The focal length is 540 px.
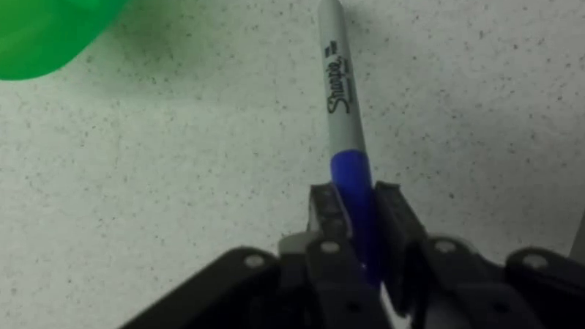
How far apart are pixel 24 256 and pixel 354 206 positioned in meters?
0.236

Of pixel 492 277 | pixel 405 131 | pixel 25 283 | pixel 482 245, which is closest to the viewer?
pixel 492 277

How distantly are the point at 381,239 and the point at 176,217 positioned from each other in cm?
16.0

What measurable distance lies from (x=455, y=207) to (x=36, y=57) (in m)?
0.208

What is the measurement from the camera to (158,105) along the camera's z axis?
0.886 feet

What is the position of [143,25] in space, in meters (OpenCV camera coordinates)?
(-0.072, -0.067, 0.255)

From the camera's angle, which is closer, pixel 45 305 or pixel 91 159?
pixel 91 159

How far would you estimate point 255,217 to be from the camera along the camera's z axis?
0.956 feet

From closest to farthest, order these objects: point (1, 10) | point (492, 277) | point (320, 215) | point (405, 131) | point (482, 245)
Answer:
point (492, 277)
point (320, 215)
point (1, 10)
point (405, 131)
point (482, 245)

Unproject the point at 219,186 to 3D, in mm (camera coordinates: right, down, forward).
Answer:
(-39, 12, 285)

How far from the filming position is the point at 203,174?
28.3 cm

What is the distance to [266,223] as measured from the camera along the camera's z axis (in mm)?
292

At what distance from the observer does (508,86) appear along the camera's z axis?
256 millimetres

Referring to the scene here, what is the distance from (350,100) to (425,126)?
0.087 m

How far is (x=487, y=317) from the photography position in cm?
9.9

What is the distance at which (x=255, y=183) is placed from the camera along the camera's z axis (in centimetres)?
28.3

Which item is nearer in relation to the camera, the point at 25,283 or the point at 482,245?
the point at 482,245

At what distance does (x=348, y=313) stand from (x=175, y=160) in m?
0.199

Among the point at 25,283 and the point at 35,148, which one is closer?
the point at 35,148

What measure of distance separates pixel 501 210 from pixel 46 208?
0.808 ft

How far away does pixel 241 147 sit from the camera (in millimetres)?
276

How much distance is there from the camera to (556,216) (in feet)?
0.920

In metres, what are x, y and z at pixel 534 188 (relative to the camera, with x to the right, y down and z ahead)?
(0.119, 0.012, 0.275)
